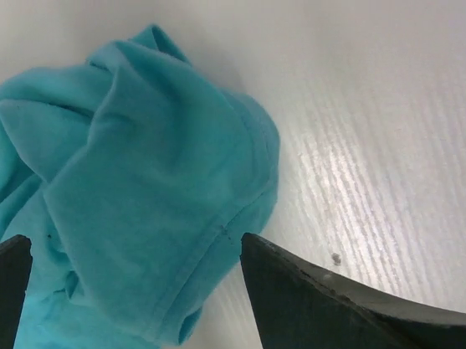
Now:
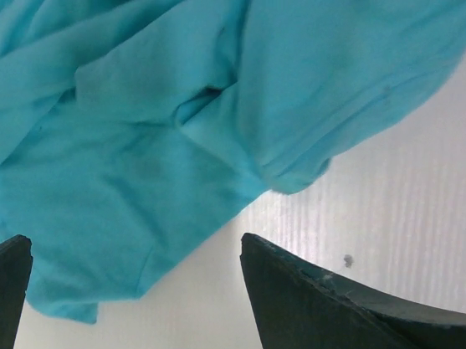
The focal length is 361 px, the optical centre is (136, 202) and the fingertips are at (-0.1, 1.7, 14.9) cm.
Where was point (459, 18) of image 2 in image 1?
[246, 155]
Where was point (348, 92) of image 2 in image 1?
[186, 240]
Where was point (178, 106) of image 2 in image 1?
[62, 282]
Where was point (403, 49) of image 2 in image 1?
[216, 191]
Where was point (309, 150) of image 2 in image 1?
[170, 308]
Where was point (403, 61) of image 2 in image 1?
[222, 200]
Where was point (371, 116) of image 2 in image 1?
[220, 255]
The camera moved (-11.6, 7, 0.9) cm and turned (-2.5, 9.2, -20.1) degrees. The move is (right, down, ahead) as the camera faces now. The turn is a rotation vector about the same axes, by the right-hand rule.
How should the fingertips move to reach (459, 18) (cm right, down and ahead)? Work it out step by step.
Match in image 1: (246, 155)
Lens distortion: small
Without the rotation = (246, 155) rotated by (2.5, -9.2, 20.1) degrees = (198, 171)
Parallax in x = 198 − 459 = -261 px
Pixels from centre = 198 − 136 = 62 px
Depth = (focal length × move right − pixels from centre × move ahead) / parallax = (361 × (-11.6) − 62 × 0.9) / (-261) = (-4187.6 − 55.8) / (-261) = -4243.4 / (-261) = 16.3 cm
Right of the camera = (x − centre x) × depth / focal length = (459 − 136) × 16.3 / 361 = 14.6 cm
Down from the camera = (y − centre y) × depth / focal length = (18 − 202) × 16.3 / 361 = -8.3 cm
Offset = (right, down, depth) − fingertips = (14.6, -8.3, 16.3) − (-0.1, 1.7, 14.9) = (14.7, -10.0, 1.4) cm
Between the fingers? no
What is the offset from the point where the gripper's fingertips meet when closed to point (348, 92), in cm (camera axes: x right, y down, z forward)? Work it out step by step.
Match in image 1: (186, 240)
Lens distortion: small
Without the rotation = (186, 240) rotated by (2.5, -9.2, 20.1) degrees = (116, 229)
Parallax in x = 116 − 348 = -232 px
Pixels from centre = 116 − 136 = -20 px
Depth = (focal length × move right − pixels from centre × move ahead) / parallax = (361 × (-11.6) − (-20) × 0.9) / (-232) = (-4187.6 − (-18)) / (-232) = -4169.6 / (-232) = 18.0 cm
Right of the camera ≈ 10.7 cm
Down from the camera ≈ -5.6 cm
Offset = (right, down, depth) − fingertips = (10.7, -5.6, 18.0) − (-0.1, 1.7, 14.9) = (10.8, -7.3, 3.1) cm
Between the fingers? no
